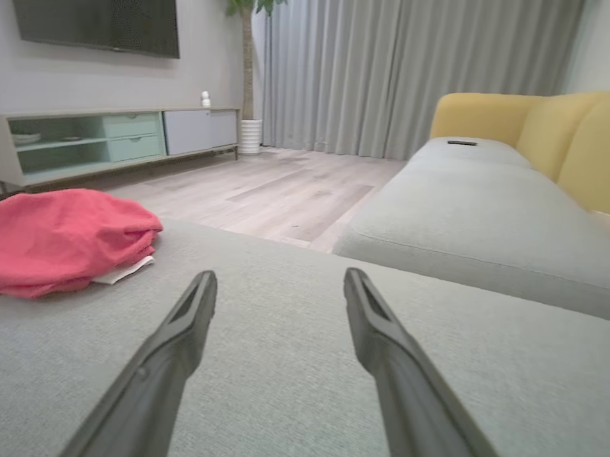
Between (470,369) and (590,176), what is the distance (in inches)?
45.01

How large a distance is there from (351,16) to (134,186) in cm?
290.7

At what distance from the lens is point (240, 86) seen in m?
3.71

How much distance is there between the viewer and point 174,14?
2.58 metres

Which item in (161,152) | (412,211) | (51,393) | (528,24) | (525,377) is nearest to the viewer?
(51,393)

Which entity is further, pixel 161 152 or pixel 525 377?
pixel 161 152

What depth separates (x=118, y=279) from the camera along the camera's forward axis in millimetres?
355

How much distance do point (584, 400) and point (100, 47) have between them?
9.099ft

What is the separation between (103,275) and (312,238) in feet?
3.82

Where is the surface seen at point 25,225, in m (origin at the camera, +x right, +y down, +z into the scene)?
(-0.316, -0.005, 0.327)

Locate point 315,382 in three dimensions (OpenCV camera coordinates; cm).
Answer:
(0.8, 11.8, 23.4)

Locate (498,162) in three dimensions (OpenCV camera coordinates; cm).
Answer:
(82.8, -28.2, 145.3)

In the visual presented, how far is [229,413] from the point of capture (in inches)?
8.10

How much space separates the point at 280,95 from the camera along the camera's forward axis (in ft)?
13.46

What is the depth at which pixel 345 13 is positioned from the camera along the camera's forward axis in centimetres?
354.9

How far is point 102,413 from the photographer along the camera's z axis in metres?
0.05

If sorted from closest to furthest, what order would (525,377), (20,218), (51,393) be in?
1. (51,393)
2. (525,377)
3. (20,218)

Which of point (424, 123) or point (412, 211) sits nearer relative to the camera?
point (412, 211)

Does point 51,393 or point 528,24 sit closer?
point 51,393

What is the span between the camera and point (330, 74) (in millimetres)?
3784

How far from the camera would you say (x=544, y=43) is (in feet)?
9.83

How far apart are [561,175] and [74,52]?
2.77 metres

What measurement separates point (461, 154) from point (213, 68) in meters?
2.70
